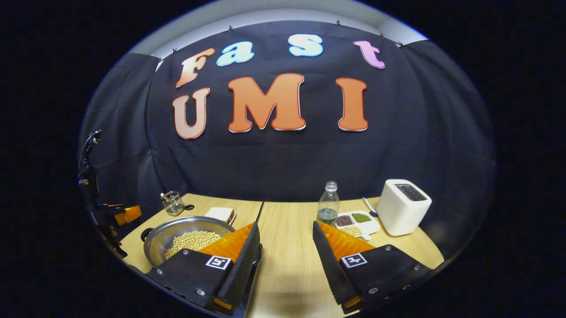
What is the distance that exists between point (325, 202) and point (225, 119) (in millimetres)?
575

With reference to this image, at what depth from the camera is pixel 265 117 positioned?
1.911 feet

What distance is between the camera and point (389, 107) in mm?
491

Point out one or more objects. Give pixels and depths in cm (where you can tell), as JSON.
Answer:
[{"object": "white toaster", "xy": [403, 213]}, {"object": "bottle", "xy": [328, 209], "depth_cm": 36.0}, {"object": "pot", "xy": [177, 227]}]

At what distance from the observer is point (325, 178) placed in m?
0.67

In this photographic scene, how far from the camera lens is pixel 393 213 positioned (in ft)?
1.13

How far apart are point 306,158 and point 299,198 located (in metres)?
0.23

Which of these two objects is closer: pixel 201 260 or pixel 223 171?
pixel 201 260

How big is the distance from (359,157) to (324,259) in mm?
640

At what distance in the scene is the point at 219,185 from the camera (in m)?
0.72

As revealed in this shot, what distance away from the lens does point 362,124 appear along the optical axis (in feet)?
1.81

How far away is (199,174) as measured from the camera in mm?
691

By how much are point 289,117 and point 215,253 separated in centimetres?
59.6

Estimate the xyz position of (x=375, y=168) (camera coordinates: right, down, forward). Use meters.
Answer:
(0.473, -0.022, 0.627)

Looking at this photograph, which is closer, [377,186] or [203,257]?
[203,257]

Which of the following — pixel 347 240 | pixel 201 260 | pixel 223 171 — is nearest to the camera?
pixel 201 260

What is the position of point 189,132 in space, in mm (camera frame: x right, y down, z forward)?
(-465, -232, 614)

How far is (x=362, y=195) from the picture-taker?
2.268 feet
